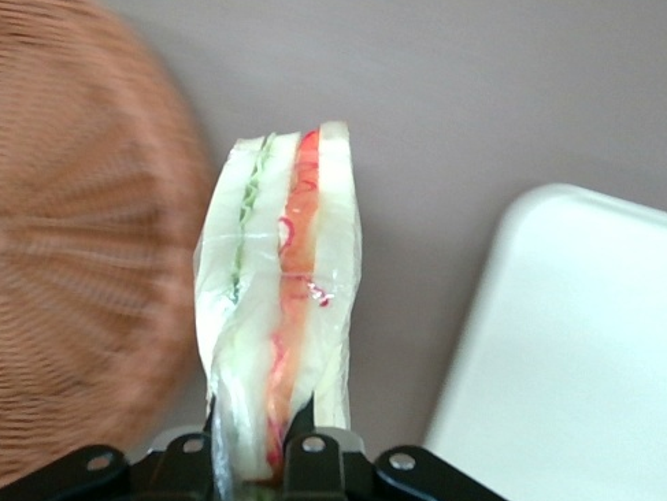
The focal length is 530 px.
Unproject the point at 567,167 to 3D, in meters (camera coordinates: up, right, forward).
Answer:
(0.048, 0.134, 0.309)

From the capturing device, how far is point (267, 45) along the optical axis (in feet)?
0.96

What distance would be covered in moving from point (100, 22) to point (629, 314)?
0.33 metres

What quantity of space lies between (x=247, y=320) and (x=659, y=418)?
1.003 feet

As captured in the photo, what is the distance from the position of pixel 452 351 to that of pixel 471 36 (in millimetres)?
184

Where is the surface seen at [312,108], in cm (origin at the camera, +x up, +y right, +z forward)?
(8.1, -1.2, 30.1)

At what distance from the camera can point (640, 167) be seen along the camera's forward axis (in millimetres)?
309

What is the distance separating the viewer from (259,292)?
14.8 centimetres

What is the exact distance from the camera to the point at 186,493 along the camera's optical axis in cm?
9.4

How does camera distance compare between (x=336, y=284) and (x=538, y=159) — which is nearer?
(x=336, y=284)

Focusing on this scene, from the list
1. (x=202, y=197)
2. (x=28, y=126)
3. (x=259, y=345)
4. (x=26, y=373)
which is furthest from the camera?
(x=26, y=373)

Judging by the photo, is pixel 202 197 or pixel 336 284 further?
pixel 202 197

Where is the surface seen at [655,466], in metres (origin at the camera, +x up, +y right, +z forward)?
(-0.133, 0.199, 0.341)

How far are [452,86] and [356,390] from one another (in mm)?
190

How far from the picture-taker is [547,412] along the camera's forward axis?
335 mm

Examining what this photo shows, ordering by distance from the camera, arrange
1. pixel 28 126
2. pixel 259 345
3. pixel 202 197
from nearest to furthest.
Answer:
pixel 259 345
pixel 202 197
pixel 28 126

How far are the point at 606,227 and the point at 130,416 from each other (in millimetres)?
283

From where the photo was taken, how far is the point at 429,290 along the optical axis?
322mm

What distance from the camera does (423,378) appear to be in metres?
0.33

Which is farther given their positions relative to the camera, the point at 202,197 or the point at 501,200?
the point at 501,200

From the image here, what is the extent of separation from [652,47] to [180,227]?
27.4 cm

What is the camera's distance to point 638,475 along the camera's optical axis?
0.34 meters

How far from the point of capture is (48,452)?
290mm
